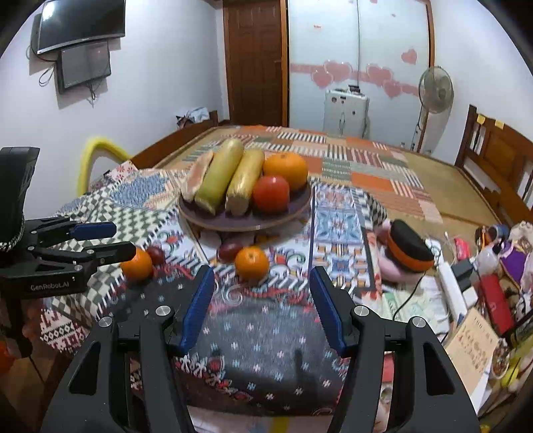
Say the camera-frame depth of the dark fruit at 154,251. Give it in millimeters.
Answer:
About 213 mm.
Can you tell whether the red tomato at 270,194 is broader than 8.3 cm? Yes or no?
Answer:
No.
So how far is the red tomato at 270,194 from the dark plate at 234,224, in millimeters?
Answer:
About 57 mm.
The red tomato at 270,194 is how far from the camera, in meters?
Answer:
About 0.243 m.
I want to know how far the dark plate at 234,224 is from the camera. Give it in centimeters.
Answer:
About 24.7 cm.
